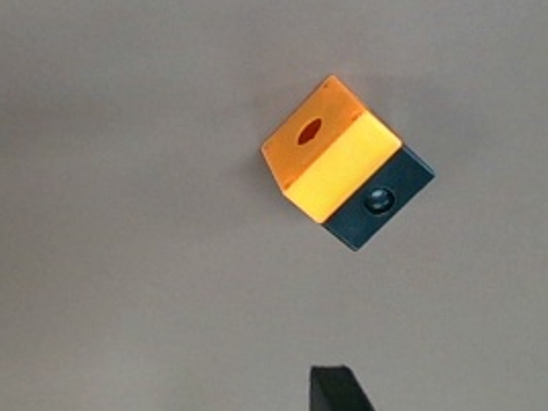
1. Any idea how far the surface at 385,50 is from the can seen at 232,112 in millimetres? Roughly is fine.
No can in view.
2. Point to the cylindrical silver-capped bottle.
Not found.
3. If I'm looking through this camera, how far away is the block in millimetres? Roughly is fine.
492 mm.
